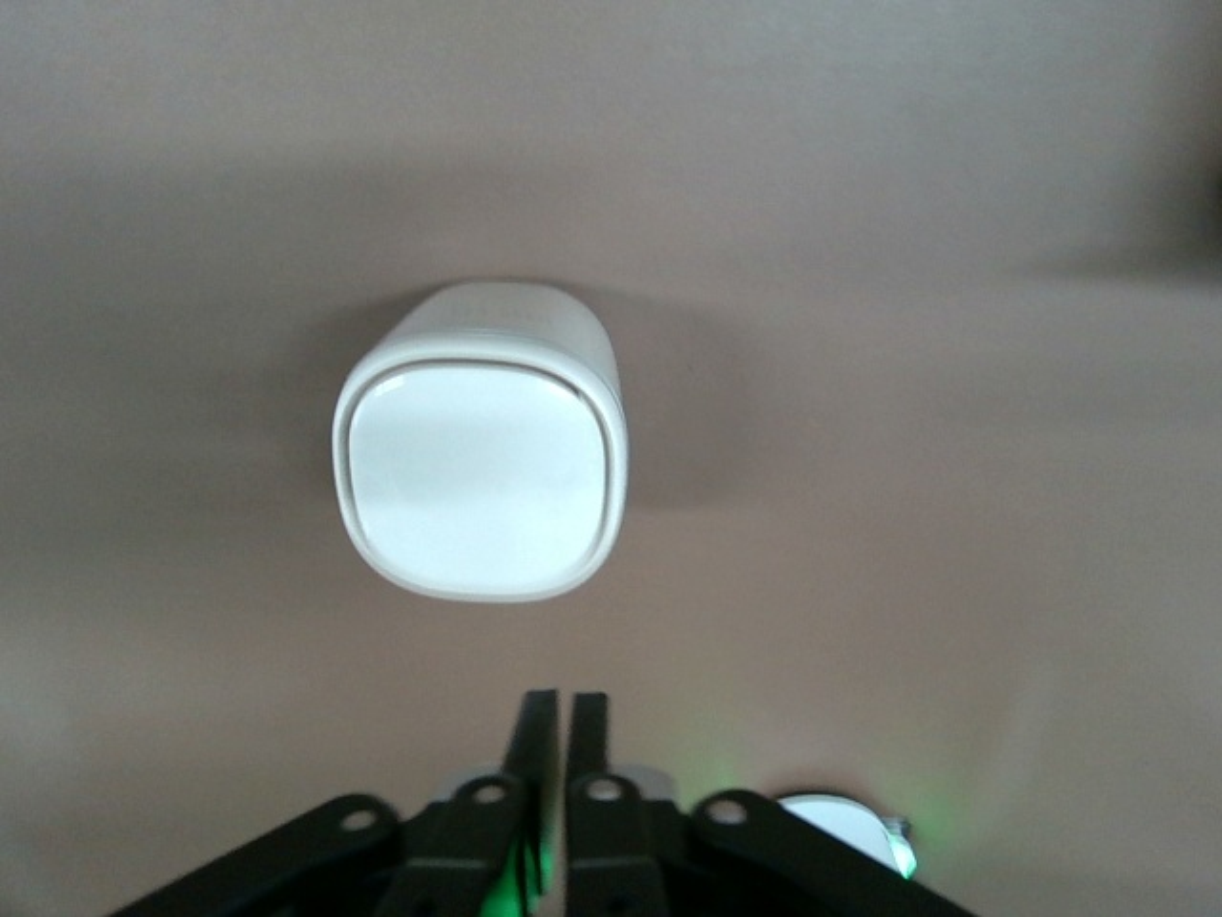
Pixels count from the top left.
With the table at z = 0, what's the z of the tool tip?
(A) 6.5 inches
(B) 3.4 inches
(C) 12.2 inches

(C) 12.2 inches

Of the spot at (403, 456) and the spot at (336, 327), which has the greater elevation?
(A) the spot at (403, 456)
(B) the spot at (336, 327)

(A) the spot at (403, 456)

